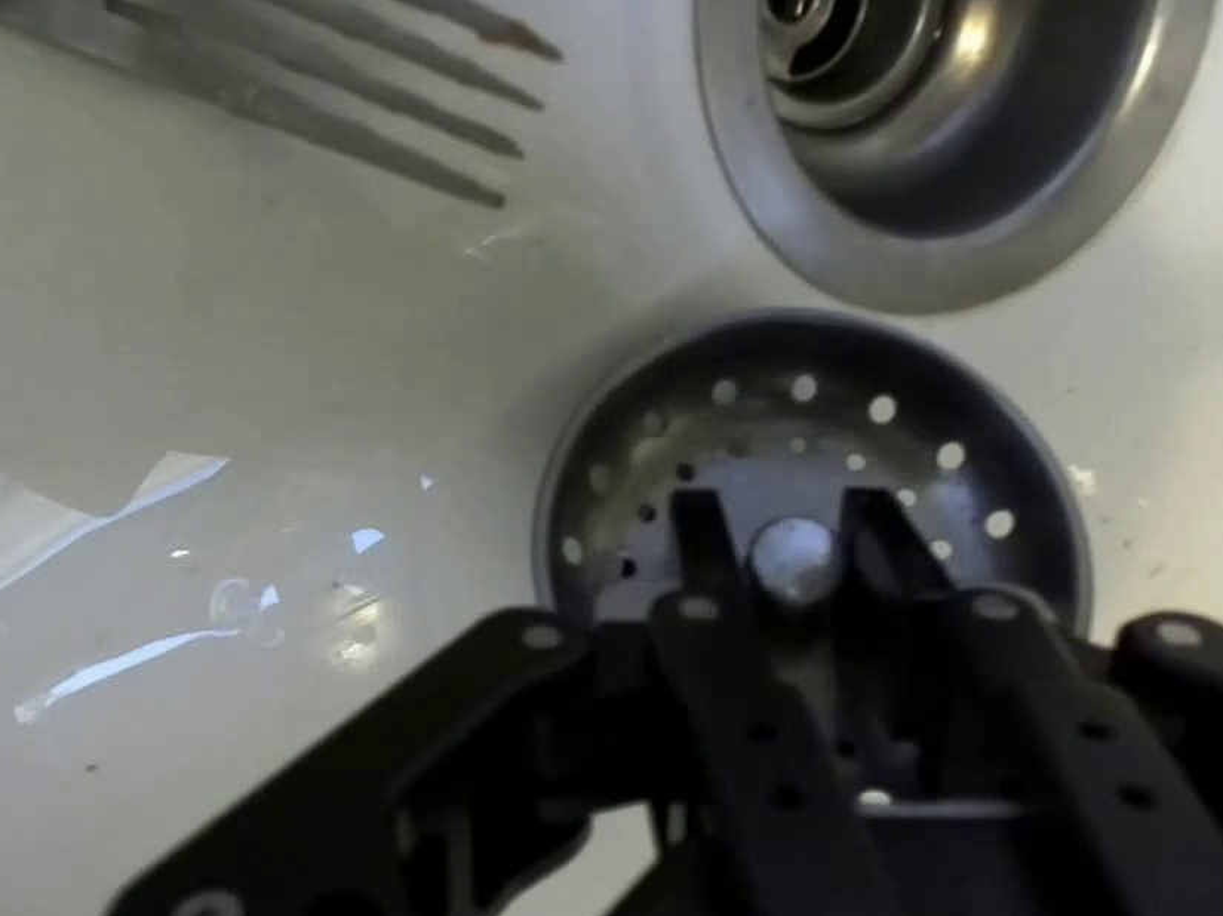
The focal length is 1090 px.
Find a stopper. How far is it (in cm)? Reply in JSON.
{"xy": [796, 556], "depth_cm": 16.5}
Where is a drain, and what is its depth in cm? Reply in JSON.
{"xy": [927, 273], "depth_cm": 20.2}
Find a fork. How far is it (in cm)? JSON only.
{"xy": [317, 62], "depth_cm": 14.4}
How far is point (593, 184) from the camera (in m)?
0.168
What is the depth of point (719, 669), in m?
0.111
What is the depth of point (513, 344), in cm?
17.2
